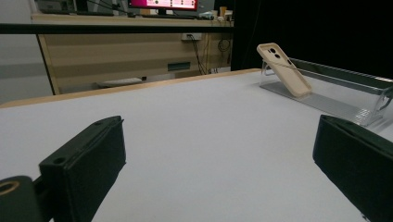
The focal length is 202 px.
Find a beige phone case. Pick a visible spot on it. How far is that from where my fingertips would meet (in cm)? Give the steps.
Where the fingertips would meet: pixel (214, 124), depth ≈ 11.4 cm
Beige phone case: pixel (284, 69), depth ≈ 49.1 cm
Forward = object depth − fingertip depth = 49.1 − 11.4 = 37.7 cm
Right of the fingertips ≈ 20.4 cm
Down from the fingertips ≈ -10.9 cm
Distance = √(forward² + right² + down²) = √(37.7² + 20.4² + (-10.9)²) = 44.2 cm
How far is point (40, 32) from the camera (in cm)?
88.5
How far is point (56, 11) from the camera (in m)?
1.29
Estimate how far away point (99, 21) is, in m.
1.24
